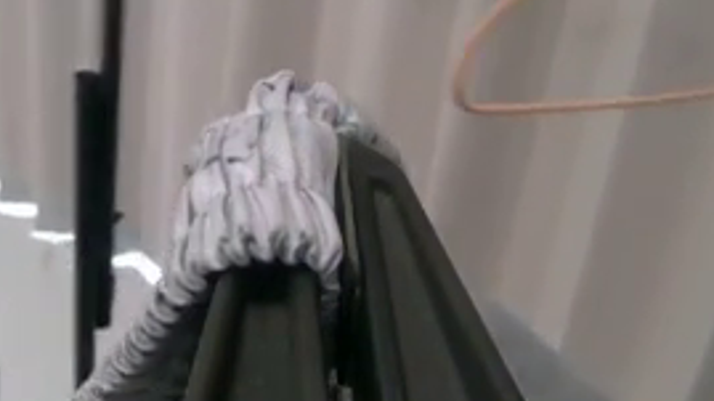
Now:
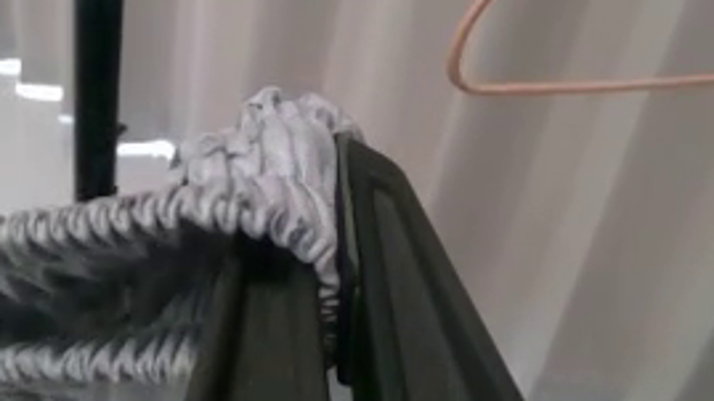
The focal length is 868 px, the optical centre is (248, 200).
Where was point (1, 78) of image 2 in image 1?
out of view
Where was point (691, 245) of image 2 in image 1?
[661, 311]
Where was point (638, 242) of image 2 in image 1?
[611, 312]
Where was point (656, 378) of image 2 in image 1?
out of view
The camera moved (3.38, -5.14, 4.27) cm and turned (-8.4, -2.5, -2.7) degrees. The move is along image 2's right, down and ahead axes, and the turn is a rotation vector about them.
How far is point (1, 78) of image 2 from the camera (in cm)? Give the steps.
In image 1: out of view, so can't triangulate
Depth ≈ 212.2 cm
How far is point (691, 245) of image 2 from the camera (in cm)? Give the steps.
In image 1: (661, 311)
Lens distortion: small
Without the rotation = (661, 311) rotated by (8.4, 2.5, 2.7) degrees = (701, 205)
Shift in y = 205 - 245 = -40 px
Pixels from centre = 205 - 200 = 5 px
Depth = (focal length × move down - pixels from centre × move ahead) / shift = (868 × (-5.14) - 5 × 4.27) / (-40) = (-4461.52 - 21.35) / (-40) = -4482.87 / (-40) = 112.1 cm
